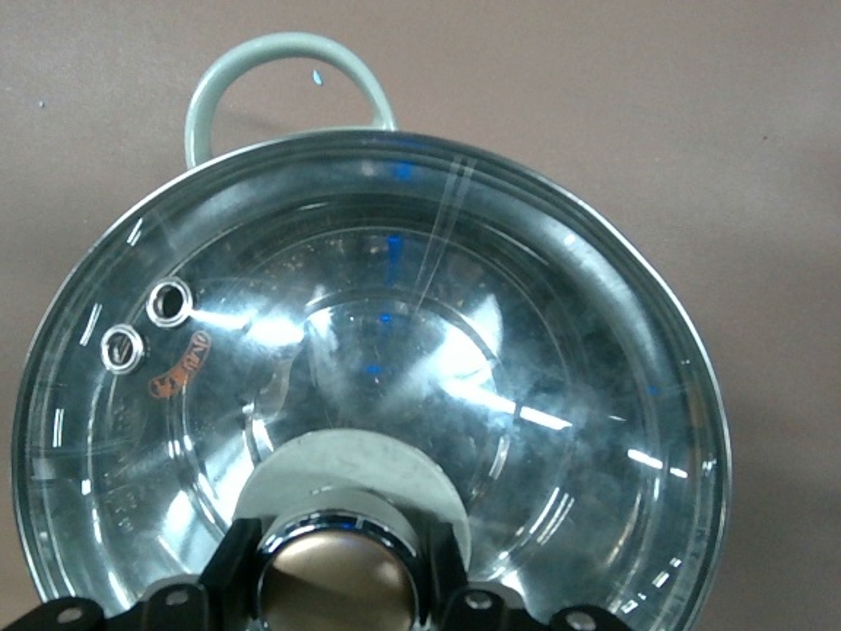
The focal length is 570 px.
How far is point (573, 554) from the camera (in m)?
0.191
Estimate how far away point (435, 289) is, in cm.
19.5
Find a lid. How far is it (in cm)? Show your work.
Location: (400, 285)
Edges: (29, 356), (720, 407)
Span in pixels = √((720 - 29)² + (407 - 356)²) = 693 px
True span ≈ 22.0 cm
Depth = focal length · true span / span in pixels = 570 · 22.0 / 693 = 18.1 cm
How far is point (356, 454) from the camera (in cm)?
15.7
